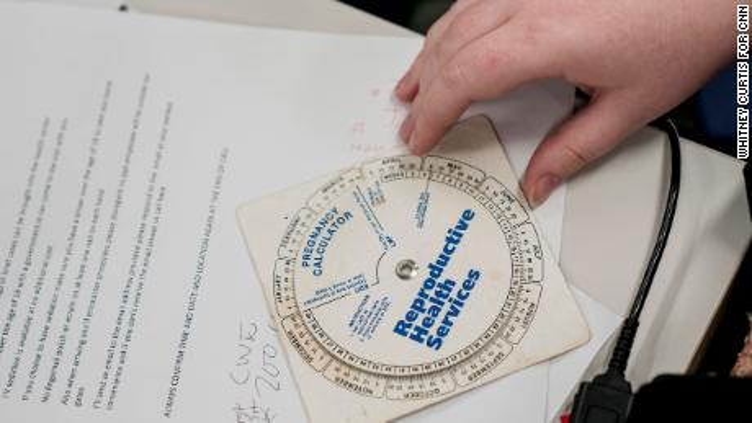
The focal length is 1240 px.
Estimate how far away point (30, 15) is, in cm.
58.2
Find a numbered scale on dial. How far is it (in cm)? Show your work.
Position in the image: (409, 276)
Edges: (275, 309), (540, 244)
Span in the image = √((540 - 275)² + (309 - 244)²) = 273 px
Actual span ≈ 11.2 cm
Distance = focal length × actual span / span in the image = 1240 × 11.2 / 273 = 50.9 cm
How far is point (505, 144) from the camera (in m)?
0.54
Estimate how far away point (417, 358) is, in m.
0.50
